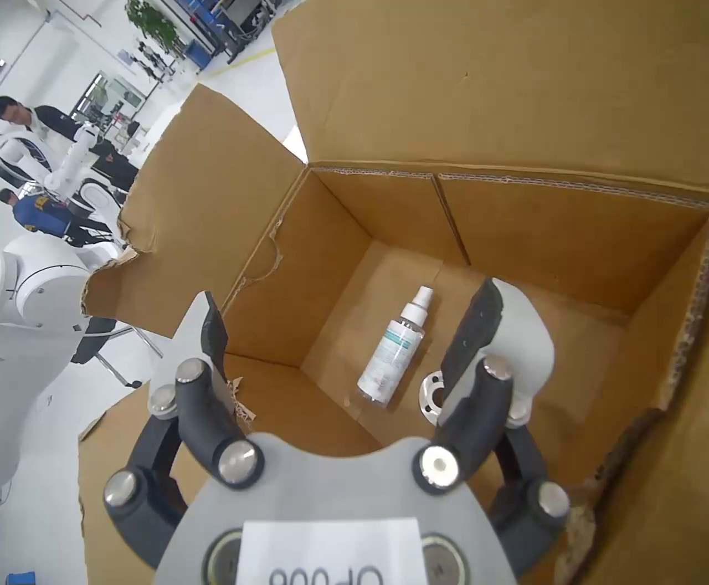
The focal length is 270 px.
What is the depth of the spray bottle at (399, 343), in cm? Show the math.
Real size ≈ 3.9 cm
Opposite edges: (383, 334), (415, 352)
Size in pixels = √((415 - 383)² + (352 - 334)²) = 37 px
Depth = focal length × real size / size in pixels = 270 × 3.9 / 37 = 28.5 cm
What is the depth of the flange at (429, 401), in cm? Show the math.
Real size ≈ 4.7 cm
Opposite edges: (427, 420), (433, 373)
Size in pixels = √((433 - 427)² + (420 - 373)²) = 47 px
Depth = focal length × real size / size in pixels = 270 × 4.7 / 47 = 27.0 cm
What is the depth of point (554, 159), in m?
0.132
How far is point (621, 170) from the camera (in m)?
0.115
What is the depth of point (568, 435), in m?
0.204
